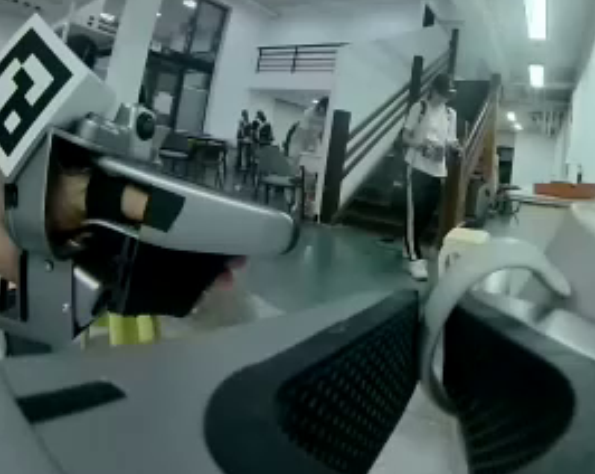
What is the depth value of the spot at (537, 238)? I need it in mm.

1477 mm.

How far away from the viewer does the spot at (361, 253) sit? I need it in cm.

319.1 cm.

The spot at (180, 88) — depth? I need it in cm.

441.3 cm.

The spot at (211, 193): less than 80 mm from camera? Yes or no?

No.

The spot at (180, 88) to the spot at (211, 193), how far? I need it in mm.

4884 mm.

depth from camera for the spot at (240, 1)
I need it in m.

3.949 m.

